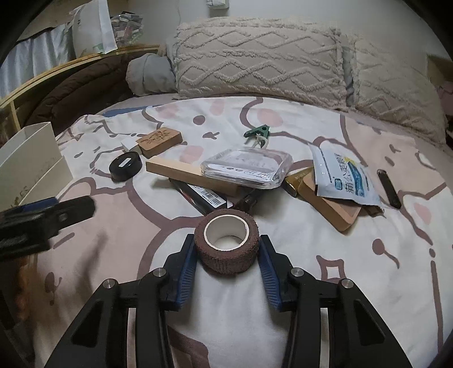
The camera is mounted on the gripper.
Prompt: Is the brown bandage roll at (x=227, y=254)'s width under 2 inches?
Response: Yes

Prompt: Depth to the brown bandage roll at (x=227, y=254), please. Use inches.
Response: 3.8

